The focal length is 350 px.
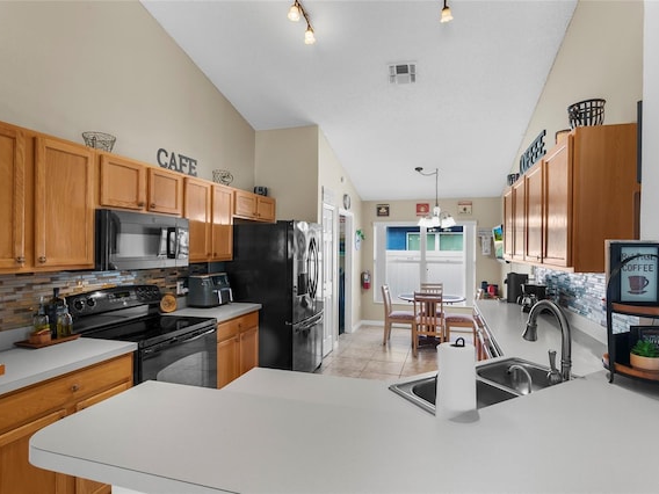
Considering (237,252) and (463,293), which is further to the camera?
(463,293)

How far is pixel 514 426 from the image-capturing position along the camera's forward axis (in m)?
1.00

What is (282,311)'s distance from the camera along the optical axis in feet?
12.1

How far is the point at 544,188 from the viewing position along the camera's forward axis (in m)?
2.10

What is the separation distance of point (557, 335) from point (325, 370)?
265 centimetres

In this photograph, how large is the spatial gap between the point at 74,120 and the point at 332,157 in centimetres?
308

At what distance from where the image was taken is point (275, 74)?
3650 mm

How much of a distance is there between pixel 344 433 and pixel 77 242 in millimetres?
2138

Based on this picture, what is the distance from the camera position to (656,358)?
46.7 inches

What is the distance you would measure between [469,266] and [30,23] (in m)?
6.29

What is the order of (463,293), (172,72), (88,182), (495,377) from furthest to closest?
(463,293)
(172,72)
(88,182)
(495,377)

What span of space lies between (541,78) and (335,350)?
13.4 ft

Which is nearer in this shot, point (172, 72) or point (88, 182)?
point (88, 182)

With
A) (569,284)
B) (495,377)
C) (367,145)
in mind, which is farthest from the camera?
(367,145)

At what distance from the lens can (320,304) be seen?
437cm

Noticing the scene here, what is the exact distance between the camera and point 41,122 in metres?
2.35

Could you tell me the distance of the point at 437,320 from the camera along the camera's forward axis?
4856mm

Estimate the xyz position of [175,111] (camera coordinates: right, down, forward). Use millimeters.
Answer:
(-1494, -1319, 3498)

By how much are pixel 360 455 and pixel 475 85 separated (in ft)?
11.7

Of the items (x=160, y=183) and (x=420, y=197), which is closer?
(x=160, y=183)

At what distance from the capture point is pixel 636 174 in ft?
5.08

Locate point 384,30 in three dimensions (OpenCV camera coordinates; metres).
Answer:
(0.46, -1.81, 2.93)

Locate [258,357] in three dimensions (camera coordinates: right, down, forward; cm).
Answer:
(-75, 117, 374)
